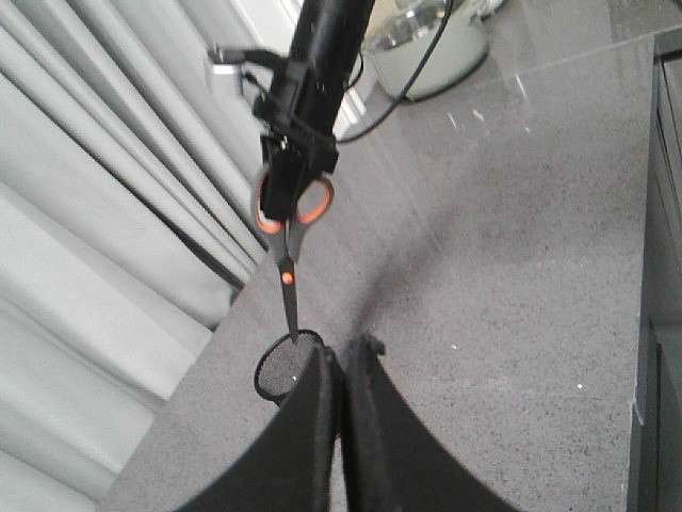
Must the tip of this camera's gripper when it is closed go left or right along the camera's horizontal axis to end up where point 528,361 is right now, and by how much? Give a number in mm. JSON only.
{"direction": "right", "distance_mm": 192}

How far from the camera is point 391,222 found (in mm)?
859

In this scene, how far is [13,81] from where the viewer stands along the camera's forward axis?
2.339 ft

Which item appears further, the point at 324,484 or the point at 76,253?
the point at 76,253

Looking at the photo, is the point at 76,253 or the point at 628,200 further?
the point at 76,253

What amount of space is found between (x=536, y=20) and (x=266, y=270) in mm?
811

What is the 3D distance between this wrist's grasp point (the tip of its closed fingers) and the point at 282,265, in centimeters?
40.2

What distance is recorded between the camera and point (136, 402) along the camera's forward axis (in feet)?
2.578

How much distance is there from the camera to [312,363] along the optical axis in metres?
0.102

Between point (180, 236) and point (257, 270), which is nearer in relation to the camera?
point (180, 236)

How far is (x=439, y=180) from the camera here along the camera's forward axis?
0.878 metres

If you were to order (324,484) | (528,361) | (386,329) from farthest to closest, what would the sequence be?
(386,329) → (528,361) → (324,484)

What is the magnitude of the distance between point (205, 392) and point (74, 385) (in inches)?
6.80

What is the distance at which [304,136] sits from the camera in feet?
1.415

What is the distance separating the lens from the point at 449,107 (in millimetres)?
1073

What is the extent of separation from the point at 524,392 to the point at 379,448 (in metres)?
0.493

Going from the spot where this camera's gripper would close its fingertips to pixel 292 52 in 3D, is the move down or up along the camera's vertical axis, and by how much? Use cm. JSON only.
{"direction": "up", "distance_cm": 18.3}

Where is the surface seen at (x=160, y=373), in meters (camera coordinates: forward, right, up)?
(0.811, -0.278, -0.213)

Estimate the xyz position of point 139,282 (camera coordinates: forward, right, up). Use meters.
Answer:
(0.793, -0.305, -0.071)

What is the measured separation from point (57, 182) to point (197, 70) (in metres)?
0.334

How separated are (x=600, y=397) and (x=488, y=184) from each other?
0.395 meters

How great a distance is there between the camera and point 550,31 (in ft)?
3.583

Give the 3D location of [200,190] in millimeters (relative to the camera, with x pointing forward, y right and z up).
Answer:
(928, -249, 78)

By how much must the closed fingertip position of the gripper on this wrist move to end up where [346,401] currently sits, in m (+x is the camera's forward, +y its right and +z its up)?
(-0.018, 0.001, 0.002)

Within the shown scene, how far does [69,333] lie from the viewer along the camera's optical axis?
72.8cm

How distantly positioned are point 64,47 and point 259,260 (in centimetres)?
47.7

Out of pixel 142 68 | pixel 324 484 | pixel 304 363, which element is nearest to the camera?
pixel 324 484
